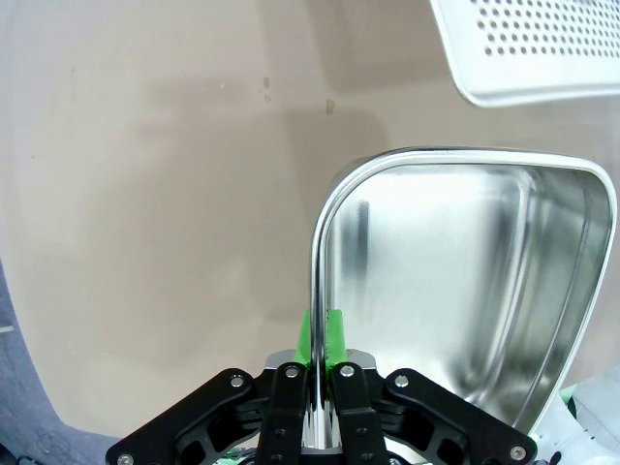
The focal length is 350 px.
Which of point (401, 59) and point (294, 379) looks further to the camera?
point (401, 59)

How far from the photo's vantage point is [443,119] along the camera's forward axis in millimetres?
304

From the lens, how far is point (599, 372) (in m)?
0.47

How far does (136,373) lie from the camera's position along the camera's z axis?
0.35 metres

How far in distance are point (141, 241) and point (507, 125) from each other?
0.38 metres

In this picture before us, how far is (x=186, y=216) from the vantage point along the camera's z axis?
0.31m

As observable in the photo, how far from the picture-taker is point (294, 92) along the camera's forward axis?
0.936ft

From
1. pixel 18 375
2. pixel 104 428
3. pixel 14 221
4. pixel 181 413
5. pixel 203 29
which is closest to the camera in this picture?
pixel 181 413

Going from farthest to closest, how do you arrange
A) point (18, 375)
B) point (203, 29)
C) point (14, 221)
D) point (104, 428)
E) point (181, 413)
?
point (18, 375) → point (104, 428) → point (14, 221) → point (203, 29) → point (181, 413)

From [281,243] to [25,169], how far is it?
0.28m

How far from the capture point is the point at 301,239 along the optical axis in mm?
324

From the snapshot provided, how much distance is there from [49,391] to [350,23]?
1.838 ft

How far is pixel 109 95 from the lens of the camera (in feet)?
0.87

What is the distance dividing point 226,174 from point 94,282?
0.591 feet

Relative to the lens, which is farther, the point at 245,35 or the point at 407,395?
the point at 245,35

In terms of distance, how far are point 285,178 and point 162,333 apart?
8.08 inches

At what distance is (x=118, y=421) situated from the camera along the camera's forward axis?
1.215 ft

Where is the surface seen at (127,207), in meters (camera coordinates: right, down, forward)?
(-0.170, -0.028, 0.297)

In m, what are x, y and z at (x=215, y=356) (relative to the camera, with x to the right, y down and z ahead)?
(-0.100, 0.126, 0.351)

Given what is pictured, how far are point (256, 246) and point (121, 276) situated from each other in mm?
142

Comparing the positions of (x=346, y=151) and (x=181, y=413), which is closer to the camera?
(x=181, y=413)

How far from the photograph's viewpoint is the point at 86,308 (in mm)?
321

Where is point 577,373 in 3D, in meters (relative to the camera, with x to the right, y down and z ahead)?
(0.462, 0.234, 0.447)
